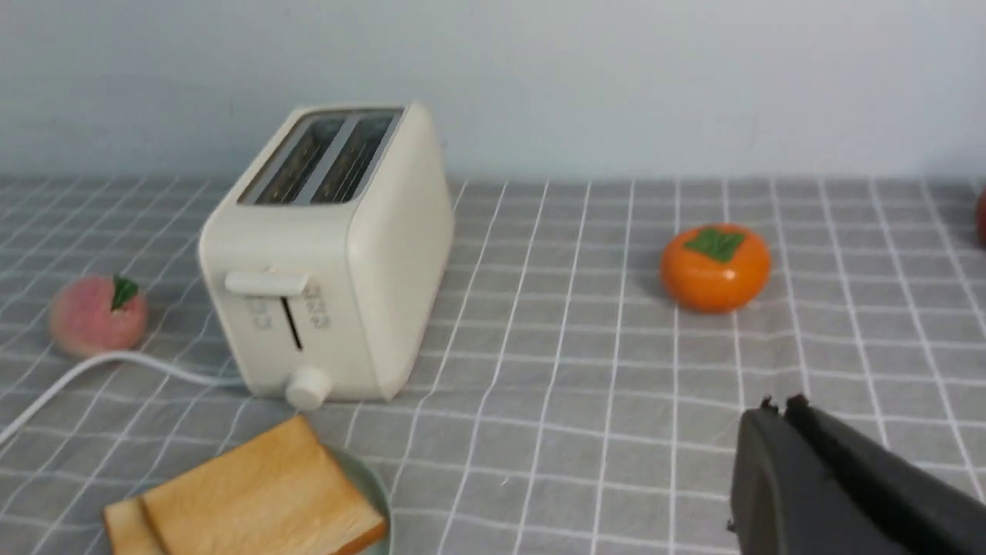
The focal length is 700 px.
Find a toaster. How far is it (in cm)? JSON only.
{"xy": [330, 226], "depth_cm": 47.0}
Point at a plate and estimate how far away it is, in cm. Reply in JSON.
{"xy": [360, 475], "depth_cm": 48.7}
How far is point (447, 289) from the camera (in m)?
0.688
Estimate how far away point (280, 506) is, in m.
0.434
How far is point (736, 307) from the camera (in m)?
0.605
